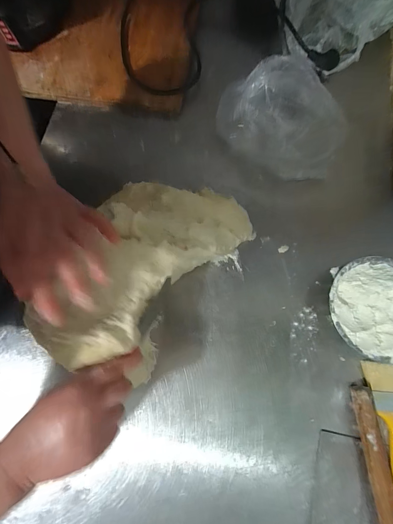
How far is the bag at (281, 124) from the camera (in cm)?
42.8
